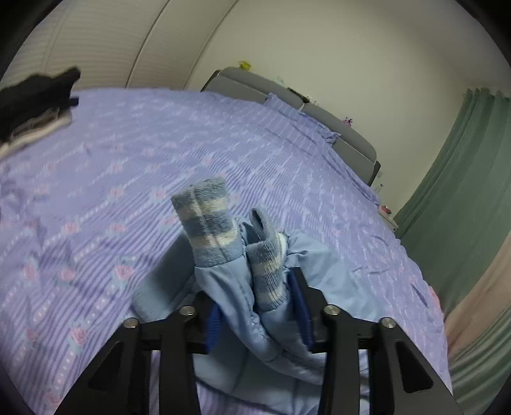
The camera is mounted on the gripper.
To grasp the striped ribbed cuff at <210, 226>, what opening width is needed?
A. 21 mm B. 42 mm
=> A
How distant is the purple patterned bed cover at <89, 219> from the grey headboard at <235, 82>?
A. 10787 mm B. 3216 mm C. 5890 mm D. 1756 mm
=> D
